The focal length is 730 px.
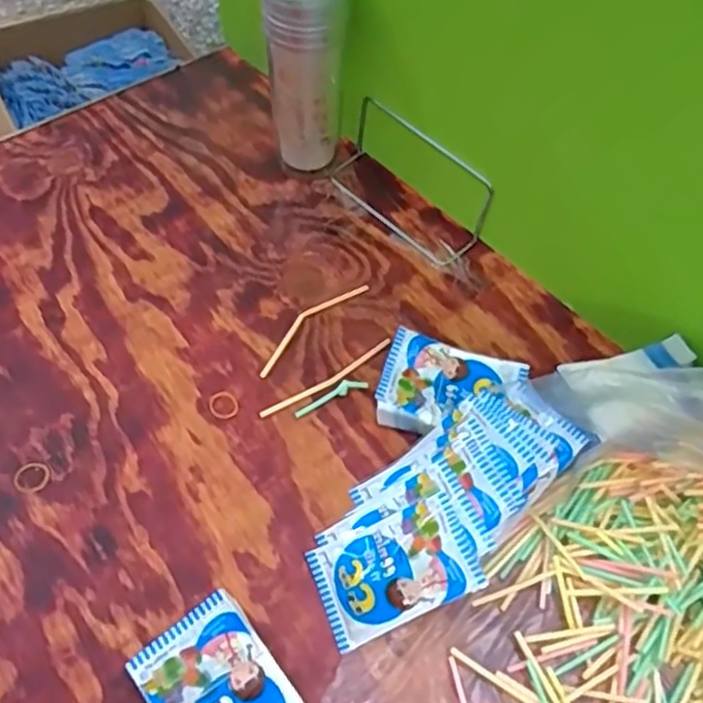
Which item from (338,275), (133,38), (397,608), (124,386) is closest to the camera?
(397,608)

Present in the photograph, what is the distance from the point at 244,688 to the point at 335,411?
20.3 cm

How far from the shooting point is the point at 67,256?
1.999 ft

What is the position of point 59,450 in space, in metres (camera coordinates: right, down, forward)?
(-0.212, 0.071, 0.525)

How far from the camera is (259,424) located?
0.549 m

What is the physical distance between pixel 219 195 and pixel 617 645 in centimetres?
47.5

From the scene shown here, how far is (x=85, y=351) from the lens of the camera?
567 millimetres

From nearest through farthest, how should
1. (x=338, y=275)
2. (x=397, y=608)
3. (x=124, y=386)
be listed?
(x=397, y=608) → (x=124, y=386) → (x=338, y=275)

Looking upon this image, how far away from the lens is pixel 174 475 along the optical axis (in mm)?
526

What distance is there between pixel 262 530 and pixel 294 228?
10.69 inches

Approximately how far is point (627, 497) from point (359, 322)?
240mm

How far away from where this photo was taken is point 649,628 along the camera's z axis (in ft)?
1.622

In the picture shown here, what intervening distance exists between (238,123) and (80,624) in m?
0.474

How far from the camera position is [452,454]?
19.87 inches

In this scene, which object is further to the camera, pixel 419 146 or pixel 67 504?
pixel 419 146

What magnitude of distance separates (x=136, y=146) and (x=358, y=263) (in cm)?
24.6

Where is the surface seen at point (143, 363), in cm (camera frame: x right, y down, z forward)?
(-16.3, 0.9, 56.7)

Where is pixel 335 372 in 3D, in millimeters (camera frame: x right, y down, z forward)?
(-13, 16, 573)

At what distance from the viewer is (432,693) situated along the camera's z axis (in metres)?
0.466

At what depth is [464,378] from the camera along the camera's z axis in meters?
0.563

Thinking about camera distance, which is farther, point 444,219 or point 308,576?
point 444,219

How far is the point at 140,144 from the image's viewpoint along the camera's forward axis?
679 mm

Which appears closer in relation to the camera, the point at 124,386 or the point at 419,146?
the point at 124,386
